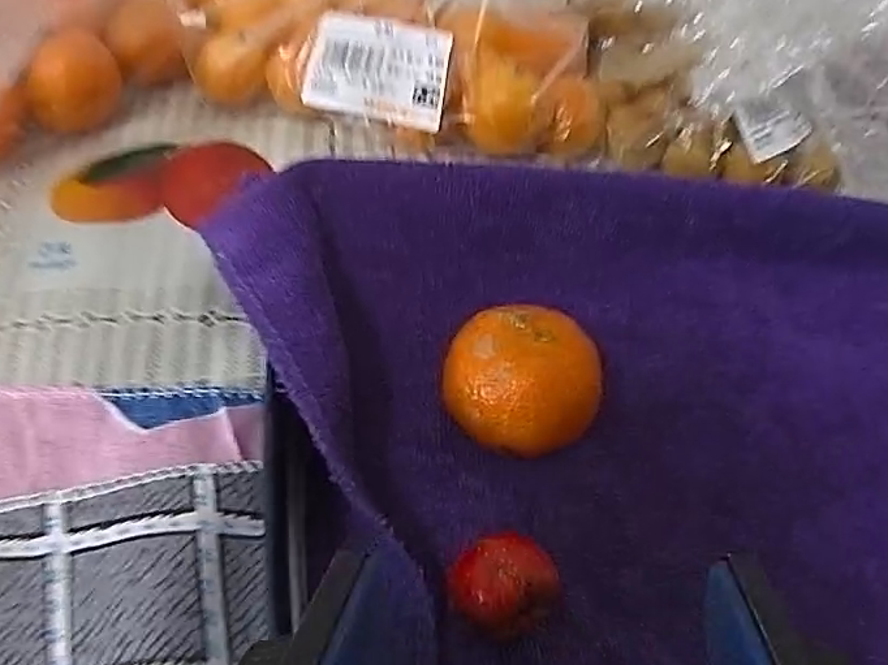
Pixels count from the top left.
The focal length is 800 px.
width (the small red fruit near x=505, y=582) (metres) ... 0.024
farther of the purple towel near x=809, y=365 and the small red fruit near x=505, y=582 ... purple towel
